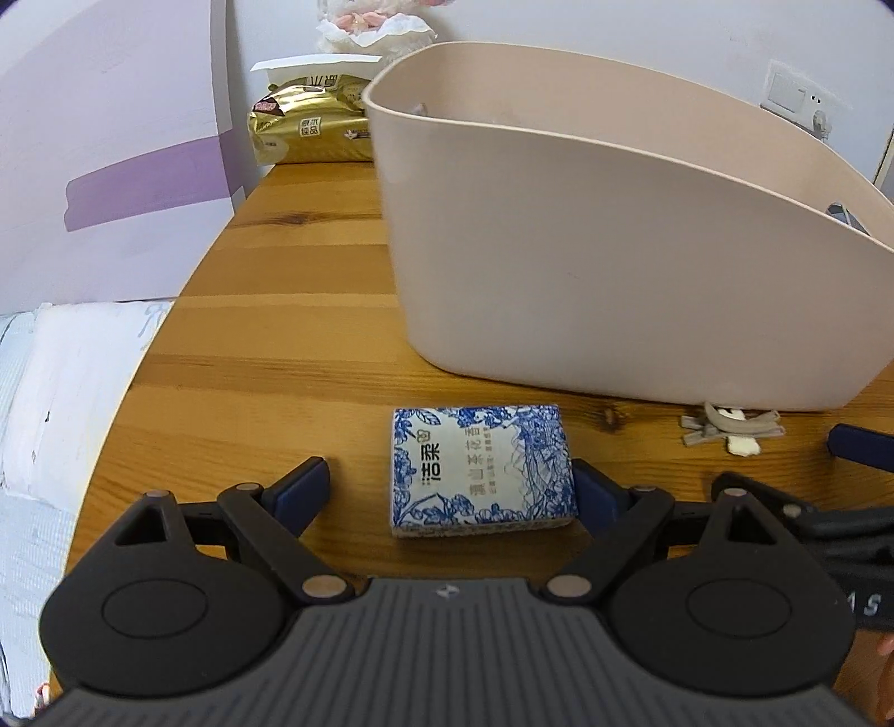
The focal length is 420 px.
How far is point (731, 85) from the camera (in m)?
0.41
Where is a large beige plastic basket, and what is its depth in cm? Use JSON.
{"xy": [614, 268], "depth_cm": 11.5}
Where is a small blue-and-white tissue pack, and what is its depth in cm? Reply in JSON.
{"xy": [480, 470], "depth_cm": 13.4}
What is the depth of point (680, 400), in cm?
16.6
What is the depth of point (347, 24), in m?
0.32
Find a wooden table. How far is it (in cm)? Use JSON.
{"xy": [290, 358], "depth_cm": 19.6}
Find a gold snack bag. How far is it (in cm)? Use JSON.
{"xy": [313, 123], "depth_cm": 31.2}
